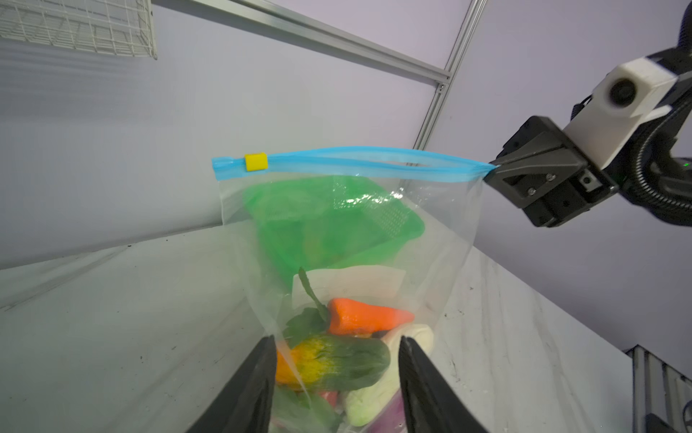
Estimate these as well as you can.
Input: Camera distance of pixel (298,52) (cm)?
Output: 48.1 centimetres
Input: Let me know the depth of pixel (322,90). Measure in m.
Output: 0.555 metres
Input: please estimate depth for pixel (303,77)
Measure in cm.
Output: 51.2 centimetres
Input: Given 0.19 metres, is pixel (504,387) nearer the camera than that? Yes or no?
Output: No
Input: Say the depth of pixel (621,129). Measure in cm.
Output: 20.3 centimetres
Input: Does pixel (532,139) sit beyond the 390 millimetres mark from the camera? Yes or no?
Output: No
